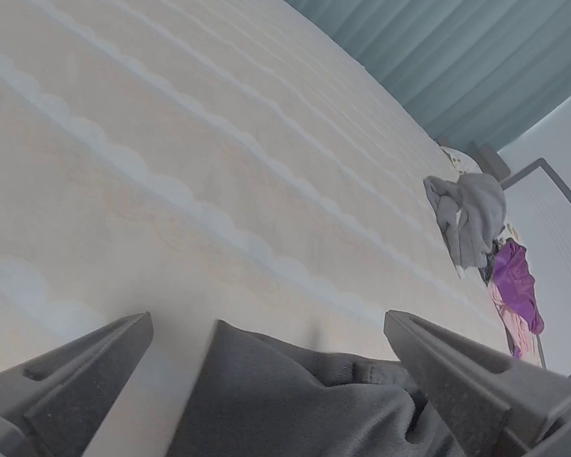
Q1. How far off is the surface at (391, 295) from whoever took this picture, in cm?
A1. Estimated at 21.0 cm.

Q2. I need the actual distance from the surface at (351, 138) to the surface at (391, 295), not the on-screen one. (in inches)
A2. About 8.6 in.

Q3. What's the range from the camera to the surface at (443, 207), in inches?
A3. That's 16.4 in.

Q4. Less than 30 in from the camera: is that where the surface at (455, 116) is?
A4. no

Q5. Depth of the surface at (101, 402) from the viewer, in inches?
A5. It's roughly 2.2 in from the lens.

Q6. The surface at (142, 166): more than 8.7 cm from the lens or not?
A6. yes

